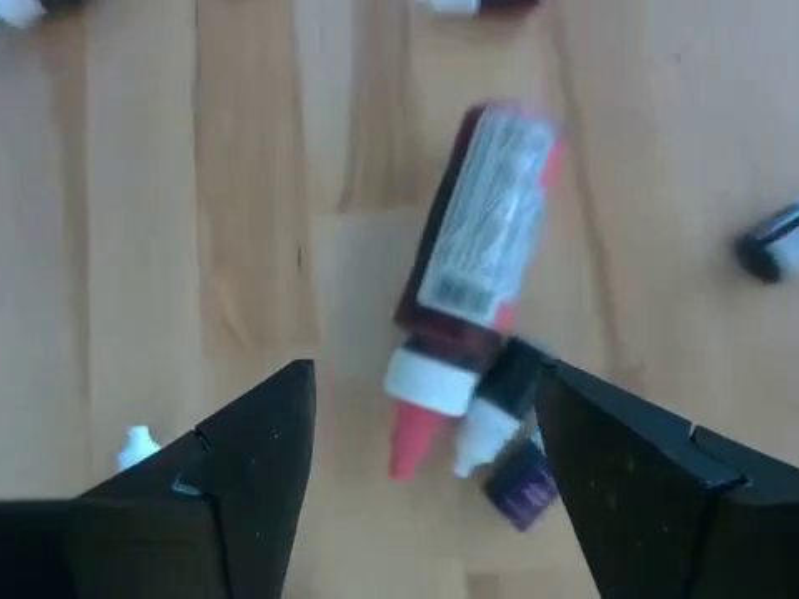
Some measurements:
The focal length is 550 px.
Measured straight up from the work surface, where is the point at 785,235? About 0.018 metres.
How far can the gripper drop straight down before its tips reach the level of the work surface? About 0.081 metres.
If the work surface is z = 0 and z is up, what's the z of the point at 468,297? About 0.034 metres.
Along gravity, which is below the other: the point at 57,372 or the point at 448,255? The point at 57,372.
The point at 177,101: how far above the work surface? About 0.000 metres.
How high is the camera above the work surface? About 0.193 metres.
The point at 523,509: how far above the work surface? About 0.018 metres.
